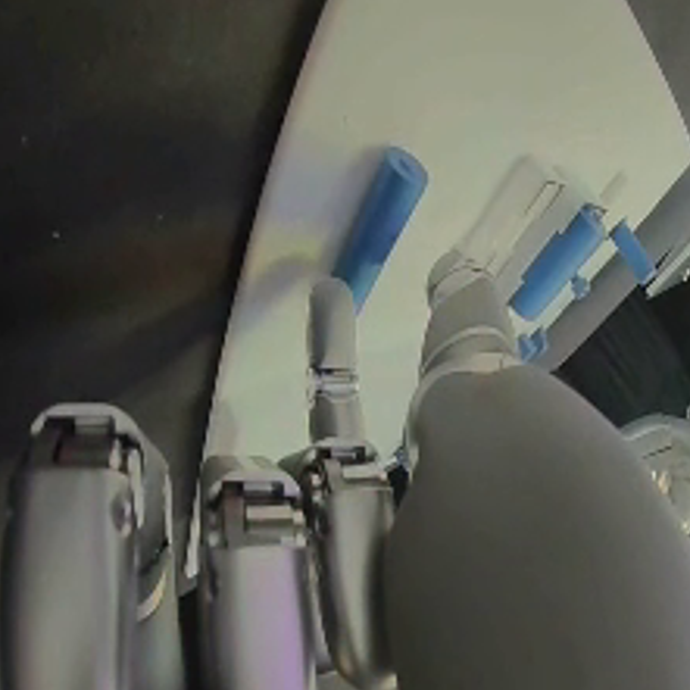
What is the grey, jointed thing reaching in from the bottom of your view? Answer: A robotic hand
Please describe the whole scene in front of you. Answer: My grey mechanical fingers extend from the bottom of the view over a pale, curved-edged surface. A blue cylinder lies near the fingertips, with a clear object and more blue parts to its right. The area to the left of the surface is dark.
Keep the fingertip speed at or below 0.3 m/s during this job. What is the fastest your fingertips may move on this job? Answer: 0.3 m/s
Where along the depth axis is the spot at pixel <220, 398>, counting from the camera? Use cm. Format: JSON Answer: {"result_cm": 16}
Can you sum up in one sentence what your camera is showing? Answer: A grey robotic hand reaches over a pale surface holding a blue cylinder and some clear and blue parts.
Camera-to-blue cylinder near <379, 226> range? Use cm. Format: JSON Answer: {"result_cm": 12}
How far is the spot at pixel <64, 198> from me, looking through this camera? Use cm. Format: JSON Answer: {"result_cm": 8}
